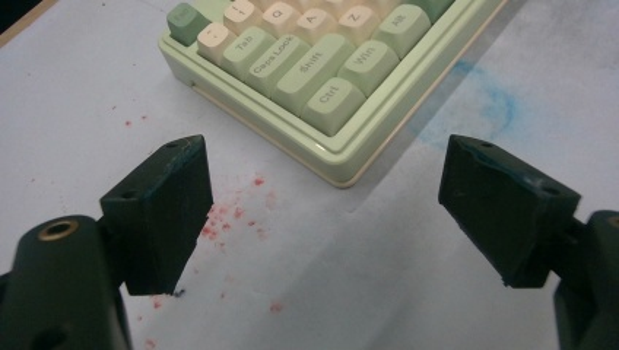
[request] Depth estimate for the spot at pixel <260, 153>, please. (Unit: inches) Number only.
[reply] 6.3
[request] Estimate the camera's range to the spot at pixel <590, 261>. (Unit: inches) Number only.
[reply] 2.4
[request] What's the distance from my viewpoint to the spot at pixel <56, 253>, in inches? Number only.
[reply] 2.4
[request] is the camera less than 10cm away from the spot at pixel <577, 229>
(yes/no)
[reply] Yes
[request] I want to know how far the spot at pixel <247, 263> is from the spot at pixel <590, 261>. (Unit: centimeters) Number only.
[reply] 11.3
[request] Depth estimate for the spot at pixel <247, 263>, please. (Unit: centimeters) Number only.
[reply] 13.6
